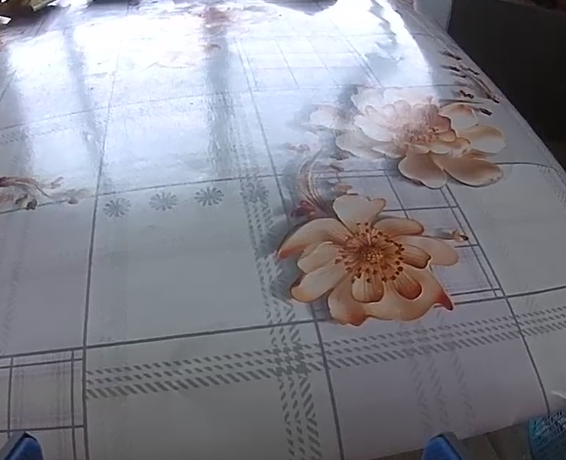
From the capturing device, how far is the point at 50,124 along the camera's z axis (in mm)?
301

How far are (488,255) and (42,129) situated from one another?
0.296m

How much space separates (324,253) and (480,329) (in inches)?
3.31

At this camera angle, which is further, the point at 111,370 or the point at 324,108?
the point at 324,108

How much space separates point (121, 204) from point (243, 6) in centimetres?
31.4

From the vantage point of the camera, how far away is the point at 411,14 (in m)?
0.473

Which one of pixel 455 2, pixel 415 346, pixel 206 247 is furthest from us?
pixel 455 2

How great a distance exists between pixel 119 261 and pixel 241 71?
0.201 m

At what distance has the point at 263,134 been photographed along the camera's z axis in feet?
0.965

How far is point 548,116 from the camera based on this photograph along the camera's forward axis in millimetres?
1126

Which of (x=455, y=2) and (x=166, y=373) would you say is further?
(x=455, y=2)

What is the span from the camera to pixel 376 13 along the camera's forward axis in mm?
465

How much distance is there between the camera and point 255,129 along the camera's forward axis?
297 millimetres

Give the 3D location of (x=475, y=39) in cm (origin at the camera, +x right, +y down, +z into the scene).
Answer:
(42.2, -42.7, 90.5)

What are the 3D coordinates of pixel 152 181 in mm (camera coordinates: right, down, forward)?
(-73, -29, 259)

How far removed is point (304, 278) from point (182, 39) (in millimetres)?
283

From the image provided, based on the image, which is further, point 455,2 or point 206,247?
point 455,2

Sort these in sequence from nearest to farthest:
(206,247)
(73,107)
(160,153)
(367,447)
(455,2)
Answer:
(367,447)
(206,247)
(160,153)
(73,107)
(455,2)

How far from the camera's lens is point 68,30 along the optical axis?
1.401ft

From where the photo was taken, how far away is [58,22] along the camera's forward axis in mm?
448

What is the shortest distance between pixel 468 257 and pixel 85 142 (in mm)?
241

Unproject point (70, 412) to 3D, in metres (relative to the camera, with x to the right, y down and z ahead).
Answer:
(-0.085, 0.072, 0.164)

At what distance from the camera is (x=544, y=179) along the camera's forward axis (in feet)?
0.940
